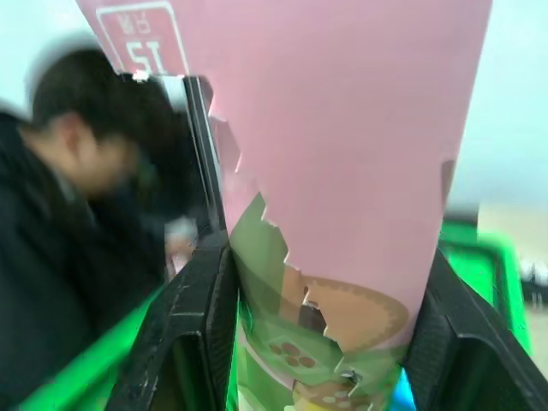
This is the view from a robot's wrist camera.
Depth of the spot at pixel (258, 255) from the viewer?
6.5 centimetres, roughly.
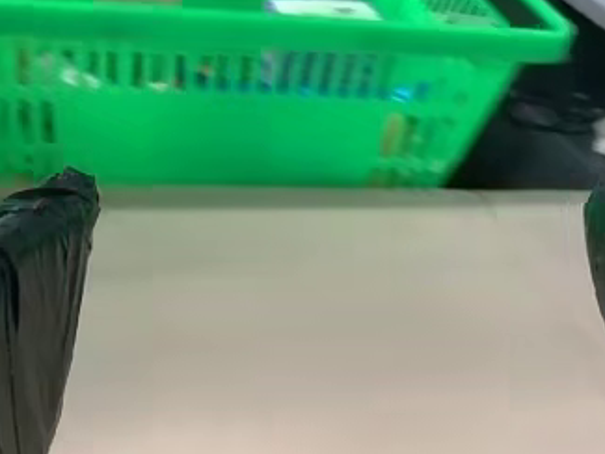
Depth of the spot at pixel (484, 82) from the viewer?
46.2 centimetres, roughly.
